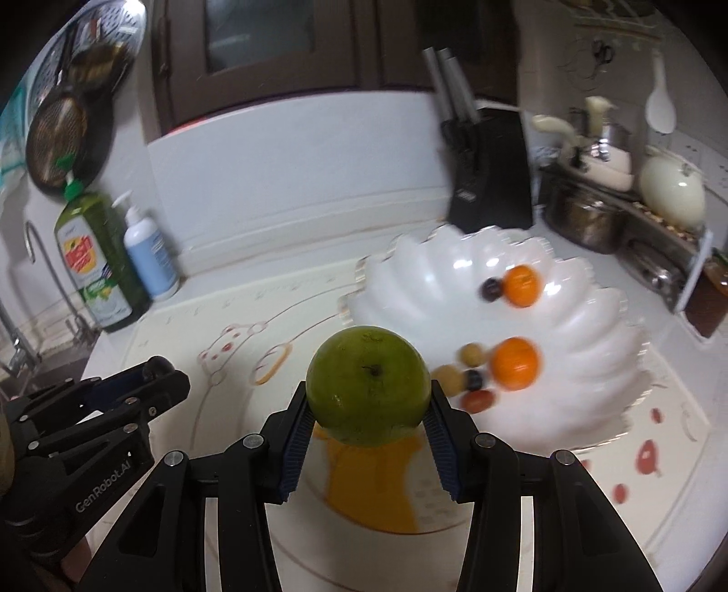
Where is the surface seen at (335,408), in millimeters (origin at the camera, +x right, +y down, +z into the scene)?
(-11, 31, 89)

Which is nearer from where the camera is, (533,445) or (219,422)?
(533,445)

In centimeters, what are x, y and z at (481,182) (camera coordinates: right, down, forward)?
(18.3, -21.0, 39.1)

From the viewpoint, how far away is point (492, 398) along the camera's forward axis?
0.648 ft

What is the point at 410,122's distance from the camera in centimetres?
40.0

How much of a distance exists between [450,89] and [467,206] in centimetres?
20.3

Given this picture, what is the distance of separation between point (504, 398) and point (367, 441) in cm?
16.6

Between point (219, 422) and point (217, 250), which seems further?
point (217, 250)

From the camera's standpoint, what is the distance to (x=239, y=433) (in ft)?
0.68

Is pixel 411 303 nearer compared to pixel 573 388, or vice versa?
pixel 573 388

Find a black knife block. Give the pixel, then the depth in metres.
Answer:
(489,169), 0.366 metres

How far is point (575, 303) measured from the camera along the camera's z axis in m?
0.26

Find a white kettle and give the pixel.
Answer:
(674, 189)

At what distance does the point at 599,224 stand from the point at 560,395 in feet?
1.32

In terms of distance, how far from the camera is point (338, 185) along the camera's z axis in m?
0.44

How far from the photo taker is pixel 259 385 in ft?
0.81

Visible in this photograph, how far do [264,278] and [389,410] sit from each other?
35.2 cm

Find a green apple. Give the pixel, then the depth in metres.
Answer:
(369, 385), 0.089 metres

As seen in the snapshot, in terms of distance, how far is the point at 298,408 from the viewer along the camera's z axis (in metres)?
0.09

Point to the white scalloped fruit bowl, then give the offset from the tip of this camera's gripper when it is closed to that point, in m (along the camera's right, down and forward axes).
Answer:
(410, 273), offset (0.045, -0.080, 0.175)

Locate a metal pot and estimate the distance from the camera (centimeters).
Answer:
(587, 219), 39.2 centimeters

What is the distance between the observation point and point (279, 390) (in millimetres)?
243
